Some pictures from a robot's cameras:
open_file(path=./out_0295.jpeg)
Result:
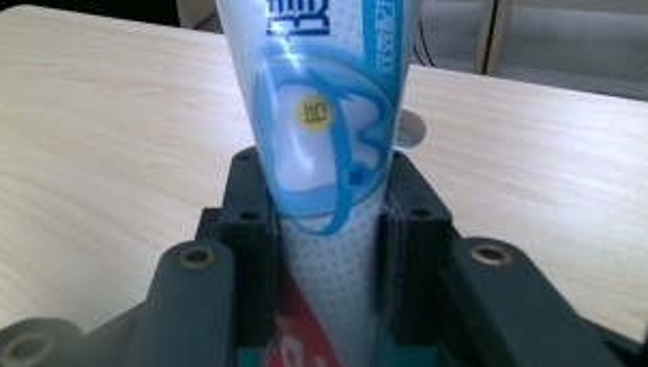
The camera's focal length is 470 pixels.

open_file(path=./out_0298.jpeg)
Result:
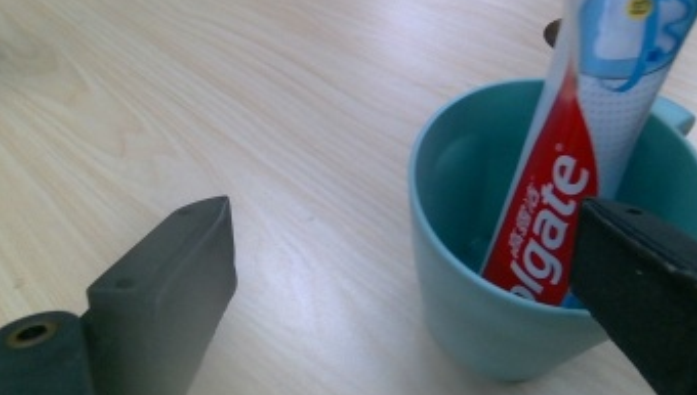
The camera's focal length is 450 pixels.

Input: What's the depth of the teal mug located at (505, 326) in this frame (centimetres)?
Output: 12.4 centimeters.
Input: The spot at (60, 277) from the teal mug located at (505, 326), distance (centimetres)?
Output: 24.1 centimeters.
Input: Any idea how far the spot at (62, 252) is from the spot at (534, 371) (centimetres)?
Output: 25.6 centimeters.
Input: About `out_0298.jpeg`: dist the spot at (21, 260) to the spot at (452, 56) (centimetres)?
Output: 30.3 centimeters.
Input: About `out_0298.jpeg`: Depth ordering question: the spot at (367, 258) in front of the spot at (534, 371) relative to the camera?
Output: Nope.
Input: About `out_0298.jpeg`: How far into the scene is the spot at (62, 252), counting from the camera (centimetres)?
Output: 26.2 centimeters.
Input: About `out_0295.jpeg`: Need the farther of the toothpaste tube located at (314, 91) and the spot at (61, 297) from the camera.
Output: The spot at (61, 297).
